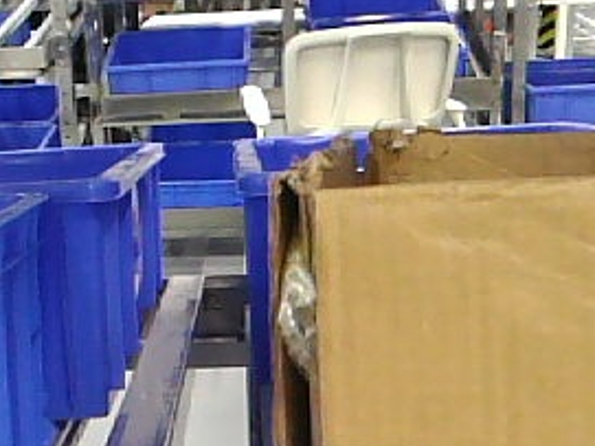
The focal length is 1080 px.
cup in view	no
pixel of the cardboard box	x=578, y=387
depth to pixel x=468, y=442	40.6 cm
